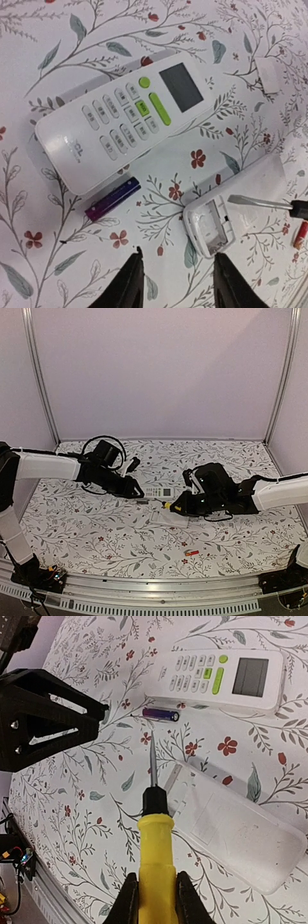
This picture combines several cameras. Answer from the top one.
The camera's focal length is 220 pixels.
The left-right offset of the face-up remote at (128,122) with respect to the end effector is three centimetres to the left.
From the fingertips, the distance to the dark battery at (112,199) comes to seven centimetres.
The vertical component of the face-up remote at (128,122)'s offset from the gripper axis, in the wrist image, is four centimetres up.
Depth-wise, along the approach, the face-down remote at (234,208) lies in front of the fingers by eight centimetres.
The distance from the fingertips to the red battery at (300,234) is twenty-five centimetres.
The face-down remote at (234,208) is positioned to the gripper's right.
